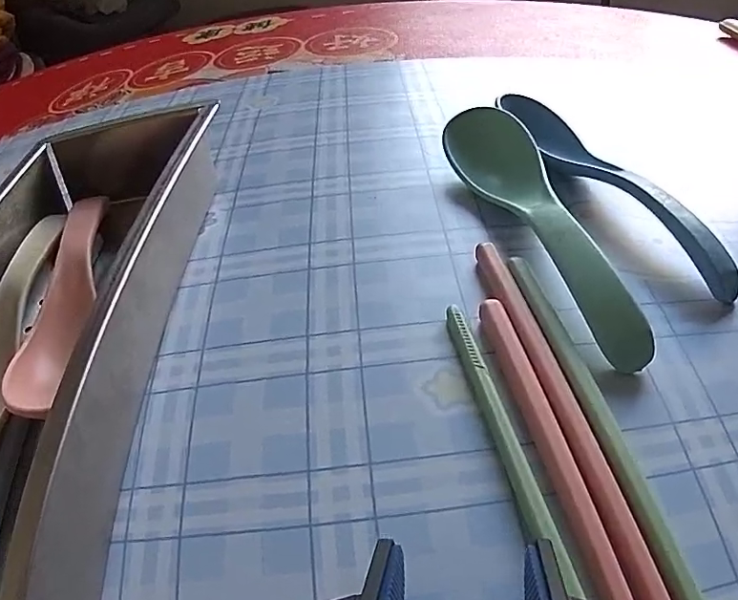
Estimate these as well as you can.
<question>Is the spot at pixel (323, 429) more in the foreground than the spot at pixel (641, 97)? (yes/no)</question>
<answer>Yes</answer>
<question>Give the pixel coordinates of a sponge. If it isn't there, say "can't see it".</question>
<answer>can't see it</answer>
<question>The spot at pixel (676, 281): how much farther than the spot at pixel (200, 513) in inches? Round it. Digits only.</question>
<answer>2</answer>
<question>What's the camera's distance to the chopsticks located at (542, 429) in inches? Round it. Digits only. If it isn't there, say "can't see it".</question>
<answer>6</answer>
